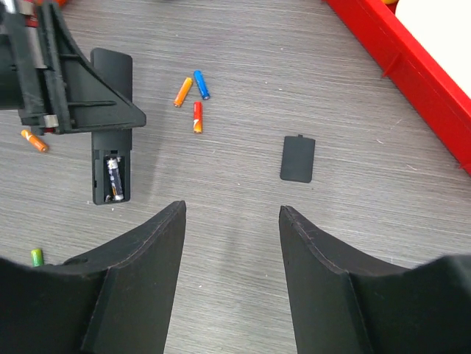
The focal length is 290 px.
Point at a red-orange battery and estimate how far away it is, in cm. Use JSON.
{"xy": [199, 106], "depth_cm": 37.7}
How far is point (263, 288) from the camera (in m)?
0.322
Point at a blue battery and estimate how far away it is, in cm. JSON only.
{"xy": [199, 77], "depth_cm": 38.7}
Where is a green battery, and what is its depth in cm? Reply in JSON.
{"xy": [37, 254], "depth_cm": 34.2}
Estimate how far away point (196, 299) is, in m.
0.324
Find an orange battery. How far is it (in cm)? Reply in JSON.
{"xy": [184, 91], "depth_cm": 38.4}
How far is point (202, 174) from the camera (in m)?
0.362
